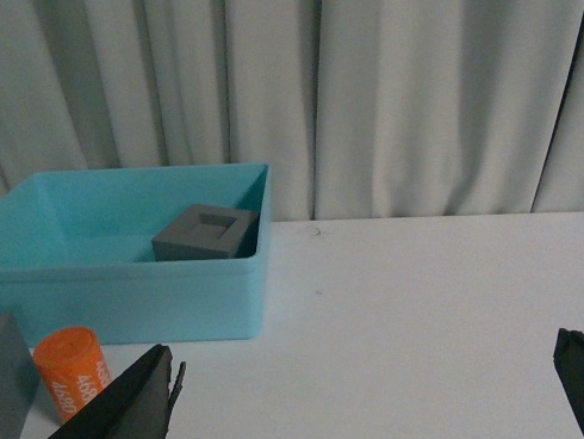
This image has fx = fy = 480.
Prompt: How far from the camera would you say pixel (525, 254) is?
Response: about 60.0 cm

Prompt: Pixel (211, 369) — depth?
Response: about 45.0 cm

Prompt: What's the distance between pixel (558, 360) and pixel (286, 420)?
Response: about 33.1 cm

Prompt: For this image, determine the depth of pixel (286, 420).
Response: about 39.3 cm

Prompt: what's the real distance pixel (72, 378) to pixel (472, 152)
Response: about 55.2 cm

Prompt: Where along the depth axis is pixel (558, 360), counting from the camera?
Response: about 9.9 cm

